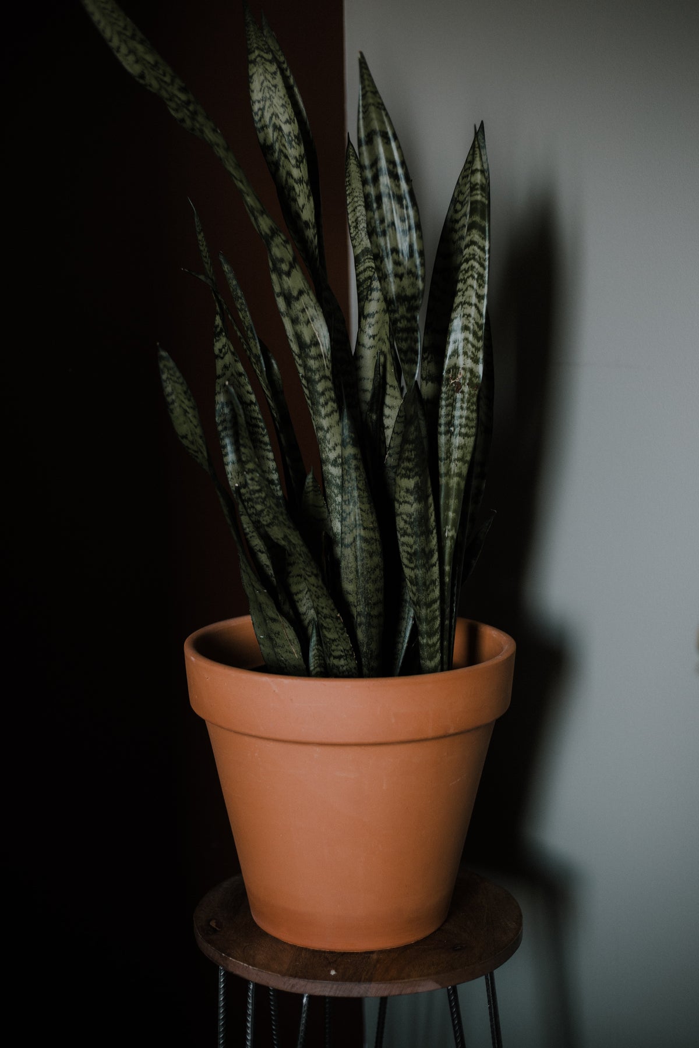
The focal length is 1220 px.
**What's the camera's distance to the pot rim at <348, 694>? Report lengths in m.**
approx. 1.034m

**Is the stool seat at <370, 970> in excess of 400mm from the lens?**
yep

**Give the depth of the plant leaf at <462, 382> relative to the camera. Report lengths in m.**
approx. 1.125m

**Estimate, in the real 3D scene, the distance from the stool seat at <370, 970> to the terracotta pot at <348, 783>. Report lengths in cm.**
approx. 16.8cm

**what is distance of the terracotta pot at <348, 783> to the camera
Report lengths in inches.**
approx. 41.6in

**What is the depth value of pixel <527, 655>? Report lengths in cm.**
approx. 145.3cm

